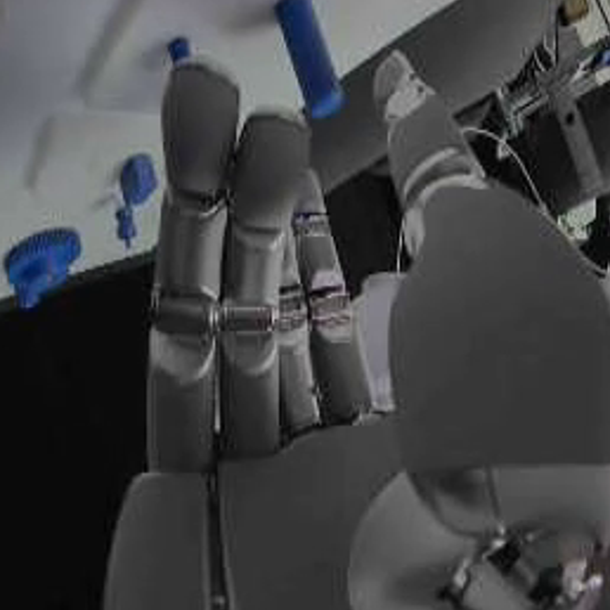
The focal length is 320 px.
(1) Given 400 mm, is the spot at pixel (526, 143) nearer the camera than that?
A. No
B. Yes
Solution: A. No
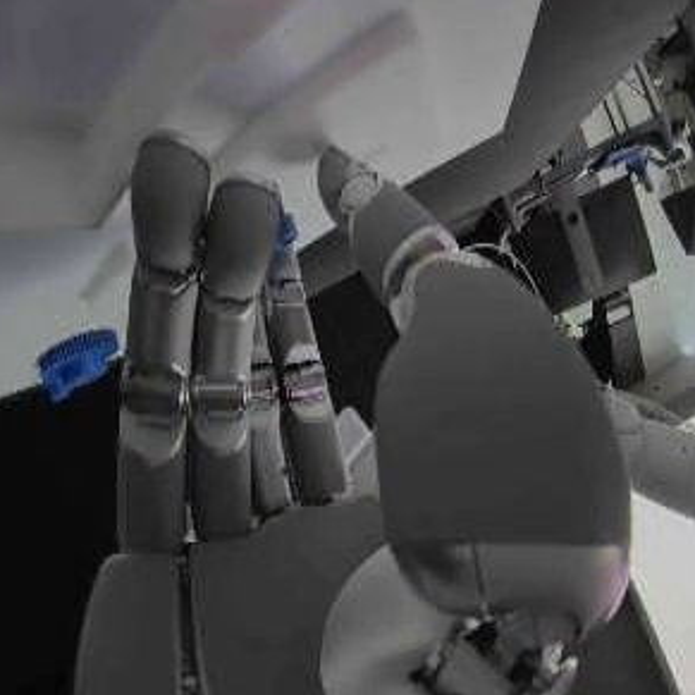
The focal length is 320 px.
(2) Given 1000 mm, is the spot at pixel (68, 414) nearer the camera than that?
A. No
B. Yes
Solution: B. Yes
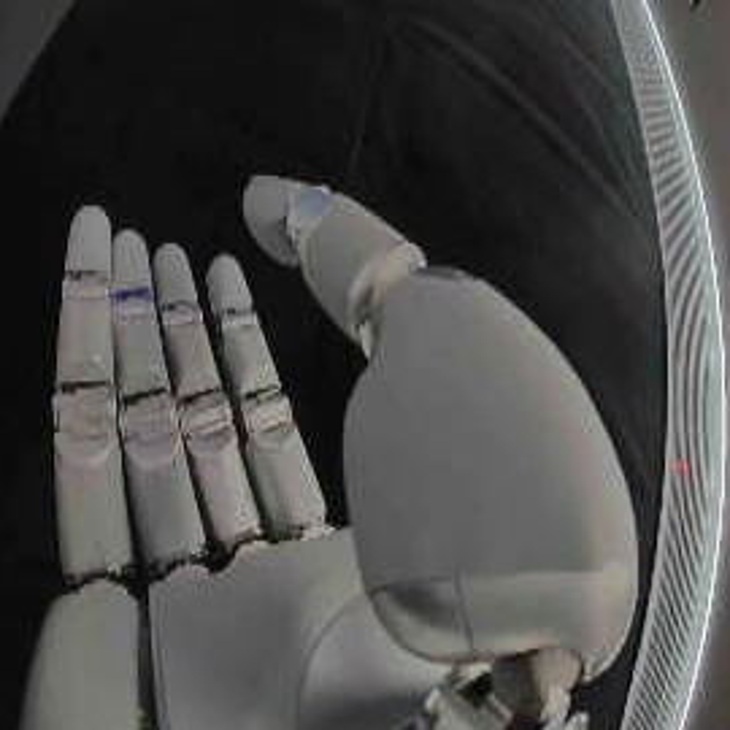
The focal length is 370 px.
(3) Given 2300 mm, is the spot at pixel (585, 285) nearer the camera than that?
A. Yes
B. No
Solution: A. Yes
